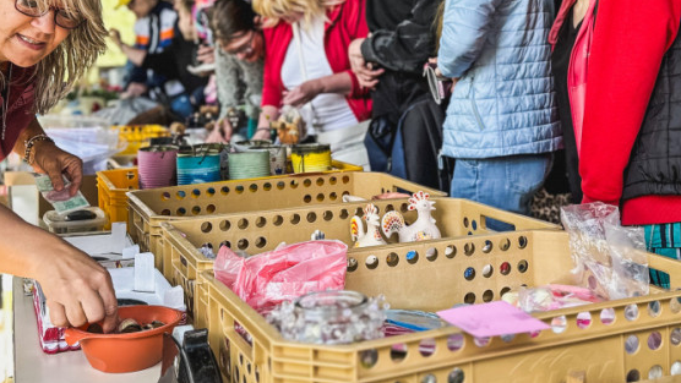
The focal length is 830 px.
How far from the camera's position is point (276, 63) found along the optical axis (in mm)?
3550

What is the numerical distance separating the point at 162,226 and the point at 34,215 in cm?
130

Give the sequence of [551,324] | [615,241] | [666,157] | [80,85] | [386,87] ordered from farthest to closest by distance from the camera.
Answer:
[80,85], [386,87], [666,157], [615,241], [551,324]

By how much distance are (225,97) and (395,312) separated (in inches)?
124

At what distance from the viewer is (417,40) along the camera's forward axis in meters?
2.78

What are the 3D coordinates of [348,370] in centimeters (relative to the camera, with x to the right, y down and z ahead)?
(1, 19, 86)

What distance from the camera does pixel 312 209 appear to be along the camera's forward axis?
5.76 feet

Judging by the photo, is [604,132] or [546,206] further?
[546,206]

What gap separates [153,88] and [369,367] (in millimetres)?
5058

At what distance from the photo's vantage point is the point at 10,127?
1.79m

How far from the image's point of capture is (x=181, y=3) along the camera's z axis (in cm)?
557

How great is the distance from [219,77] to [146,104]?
4.09 feet

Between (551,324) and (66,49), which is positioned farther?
(66,49)

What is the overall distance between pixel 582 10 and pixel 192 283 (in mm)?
1229

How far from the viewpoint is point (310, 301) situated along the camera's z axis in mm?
984

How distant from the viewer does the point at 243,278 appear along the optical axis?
50.8 inches

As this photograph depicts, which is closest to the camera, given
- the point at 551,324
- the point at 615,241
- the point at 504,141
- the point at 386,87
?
the point at 551,324

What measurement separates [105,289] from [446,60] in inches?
54.5

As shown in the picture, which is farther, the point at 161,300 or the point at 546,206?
the point at 546,206

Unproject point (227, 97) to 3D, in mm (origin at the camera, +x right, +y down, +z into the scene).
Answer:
(-578, -486, 4273)

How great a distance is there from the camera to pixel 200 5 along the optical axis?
4740 mm

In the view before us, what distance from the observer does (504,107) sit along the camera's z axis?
2.28 meters

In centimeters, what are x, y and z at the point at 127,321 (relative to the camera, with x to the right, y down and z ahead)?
(-33, 20, 133)
